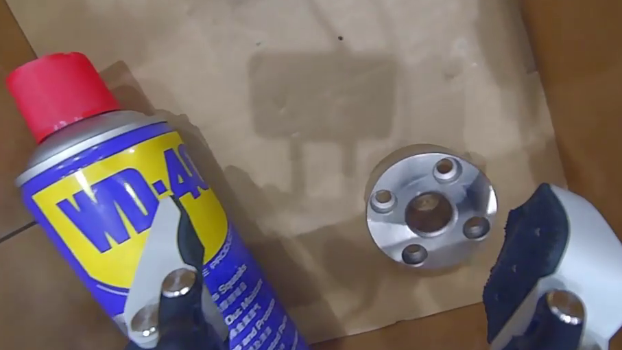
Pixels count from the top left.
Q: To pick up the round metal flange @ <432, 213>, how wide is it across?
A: 6 cm
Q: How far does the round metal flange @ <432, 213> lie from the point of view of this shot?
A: 15 cm
